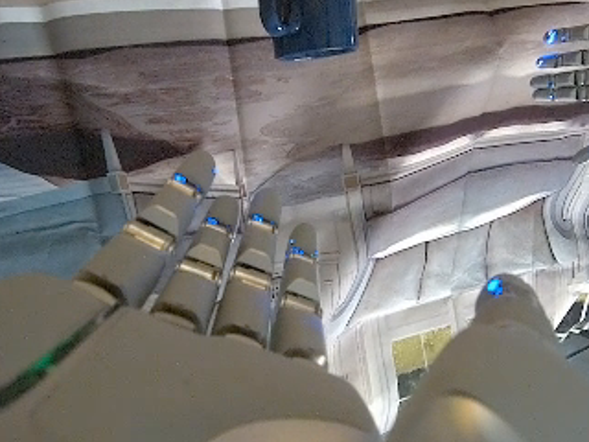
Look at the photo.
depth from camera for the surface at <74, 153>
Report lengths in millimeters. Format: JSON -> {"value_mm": 573}
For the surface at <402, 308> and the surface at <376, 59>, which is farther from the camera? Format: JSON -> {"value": "surface at <402, 308>"}
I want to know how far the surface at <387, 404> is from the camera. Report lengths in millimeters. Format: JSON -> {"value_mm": 884}
